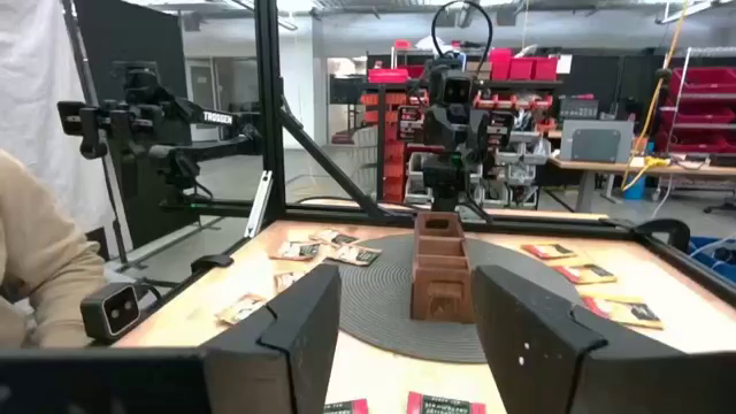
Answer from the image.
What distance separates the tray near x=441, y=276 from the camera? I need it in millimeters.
I'd estimate 434 millimeters.
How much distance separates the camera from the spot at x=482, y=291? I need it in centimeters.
Roughly 9.5 centimeters from the viewpoint.
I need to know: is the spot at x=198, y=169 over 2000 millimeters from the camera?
No.
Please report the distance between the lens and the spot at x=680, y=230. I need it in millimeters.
677 millimeters or so.
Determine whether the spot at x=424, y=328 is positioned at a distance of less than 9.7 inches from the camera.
No.
